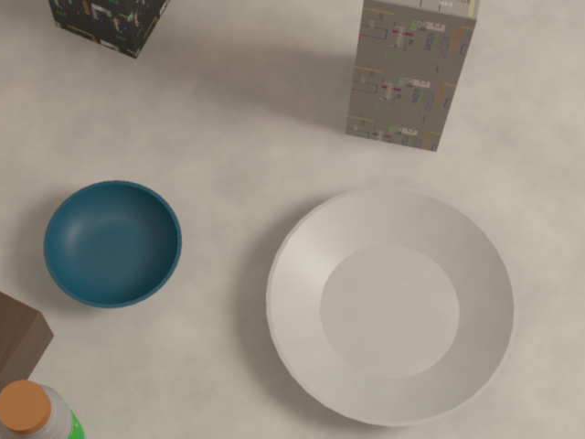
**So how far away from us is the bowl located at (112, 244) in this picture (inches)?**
33.9

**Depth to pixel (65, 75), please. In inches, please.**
36.1

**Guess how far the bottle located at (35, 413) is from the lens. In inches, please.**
27.4

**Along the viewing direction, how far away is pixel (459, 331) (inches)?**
33.0

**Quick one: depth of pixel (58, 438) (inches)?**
28.6

